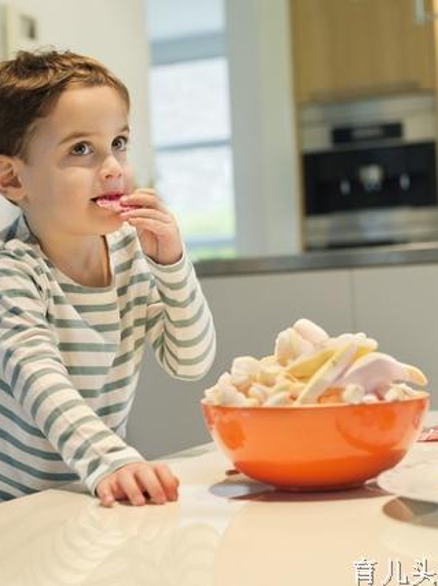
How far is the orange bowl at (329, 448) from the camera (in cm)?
85.8
